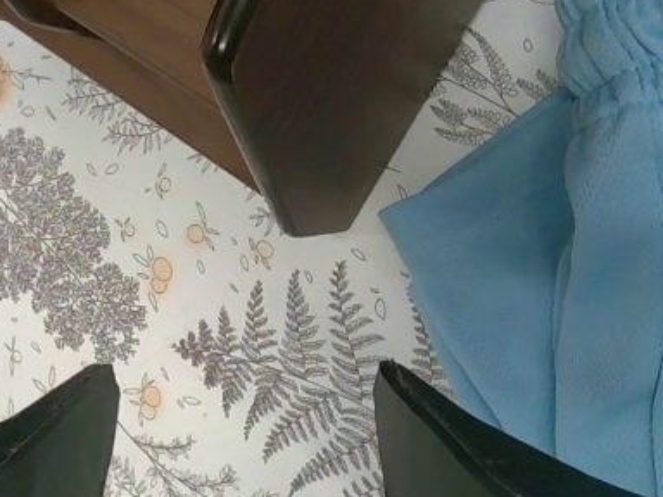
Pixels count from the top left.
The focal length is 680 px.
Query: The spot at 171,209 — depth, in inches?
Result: About 11.6 inches
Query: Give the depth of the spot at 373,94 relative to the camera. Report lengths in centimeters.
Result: About 20.7 centimeters
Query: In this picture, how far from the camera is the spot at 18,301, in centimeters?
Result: About 33.1 centimeters
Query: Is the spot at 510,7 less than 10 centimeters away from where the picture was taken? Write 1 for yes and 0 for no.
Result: 0
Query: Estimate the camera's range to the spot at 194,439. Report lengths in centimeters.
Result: About 29.6 centimeters
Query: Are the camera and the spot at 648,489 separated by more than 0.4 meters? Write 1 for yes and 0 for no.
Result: 0
